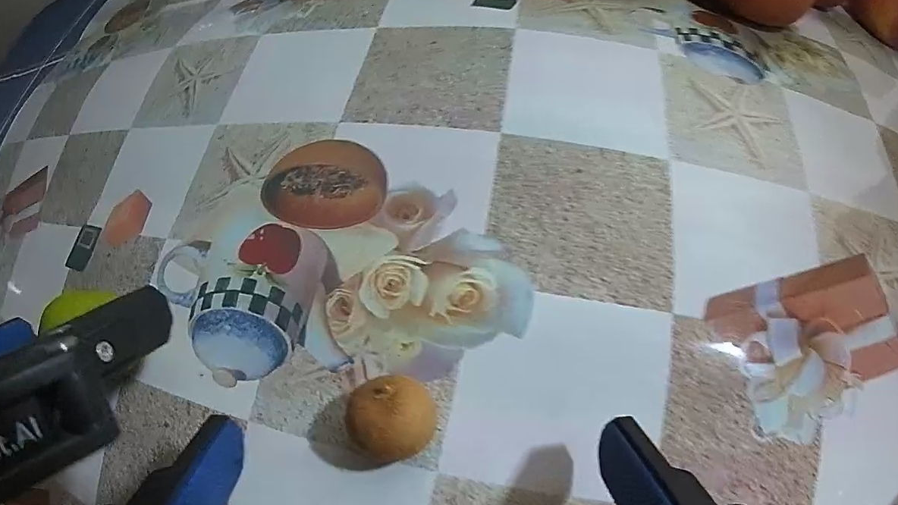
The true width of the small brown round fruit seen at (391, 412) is 2.5 centimeters.
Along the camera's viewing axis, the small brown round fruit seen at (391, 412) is 12.1 centimeters out.
